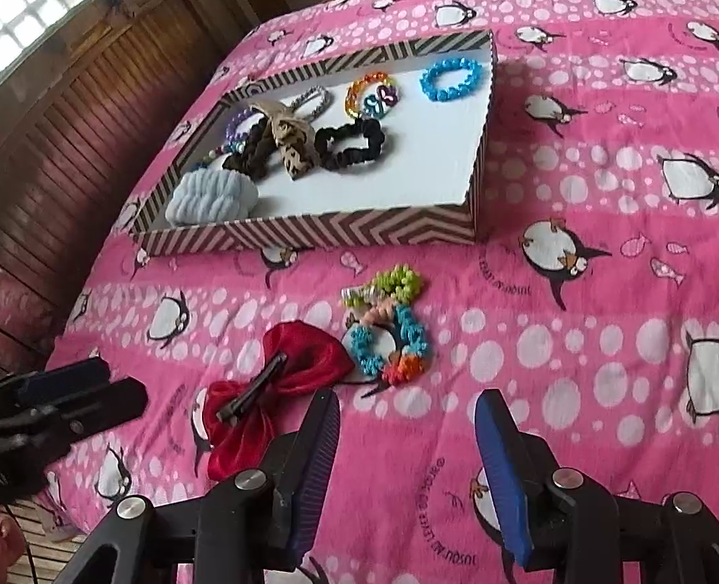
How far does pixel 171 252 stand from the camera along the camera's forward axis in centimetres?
35.9

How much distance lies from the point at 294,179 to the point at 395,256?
0.139 m

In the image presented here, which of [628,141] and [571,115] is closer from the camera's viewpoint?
[628,141]

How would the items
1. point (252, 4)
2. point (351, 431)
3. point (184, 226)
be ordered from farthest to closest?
1. point (252, 4)
2. point (184, 226)
3. point (351, 431)

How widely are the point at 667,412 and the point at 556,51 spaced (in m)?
0.336

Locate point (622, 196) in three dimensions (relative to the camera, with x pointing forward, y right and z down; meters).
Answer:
(0.211, 0.161, -0.060)

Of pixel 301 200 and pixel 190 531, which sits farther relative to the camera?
pixel 301 200

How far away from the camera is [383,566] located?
0.527 ft

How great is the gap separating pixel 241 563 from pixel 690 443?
0.614 feet

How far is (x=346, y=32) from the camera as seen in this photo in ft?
1.562

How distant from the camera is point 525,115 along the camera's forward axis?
0.279 m

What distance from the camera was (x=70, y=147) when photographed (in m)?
0.501

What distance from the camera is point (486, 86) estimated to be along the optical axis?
311 mm

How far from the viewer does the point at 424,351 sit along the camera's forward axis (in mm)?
211

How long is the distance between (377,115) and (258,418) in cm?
26.6

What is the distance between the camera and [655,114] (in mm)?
230

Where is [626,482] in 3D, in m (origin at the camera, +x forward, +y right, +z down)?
(0.137, 0.115, 0.084)

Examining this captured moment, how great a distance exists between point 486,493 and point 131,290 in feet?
1.175

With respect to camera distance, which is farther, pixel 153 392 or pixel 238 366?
pixel 153 392

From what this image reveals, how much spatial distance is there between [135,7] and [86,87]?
0.608 ft

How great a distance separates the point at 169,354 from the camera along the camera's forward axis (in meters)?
0.300

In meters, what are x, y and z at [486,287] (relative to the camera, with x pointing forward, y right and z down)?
(0.218, 0.070, -0.003)

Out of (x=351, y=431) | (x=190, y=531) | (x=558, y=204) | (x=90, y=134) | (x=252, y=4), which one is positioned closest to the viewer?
(x=190, y=531)
